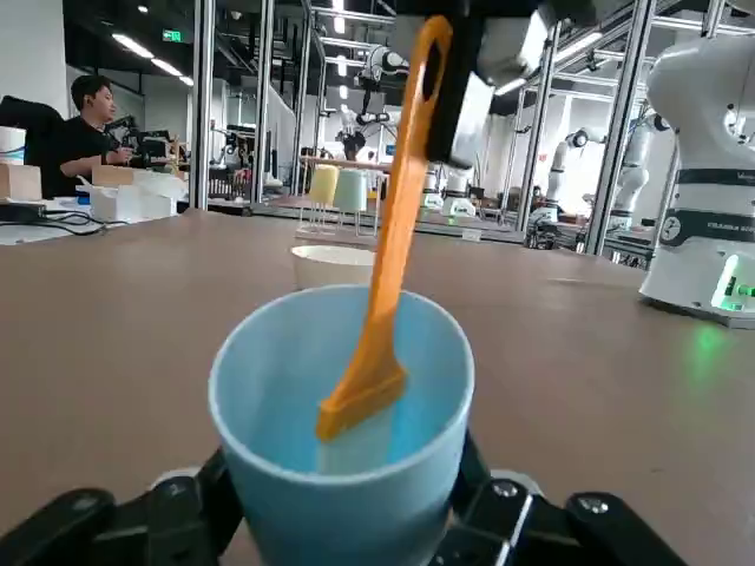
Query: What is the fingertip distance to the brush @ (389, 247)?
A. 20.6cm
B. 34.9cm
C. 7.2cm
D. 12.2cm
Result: C
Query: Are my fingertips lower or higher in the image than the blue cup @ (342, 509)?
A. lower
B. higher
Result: B
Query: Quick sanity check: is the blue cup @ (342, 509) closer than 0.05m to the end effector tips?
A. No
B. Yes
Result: A
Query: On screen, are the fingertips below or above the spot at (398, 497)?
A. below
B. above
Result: B
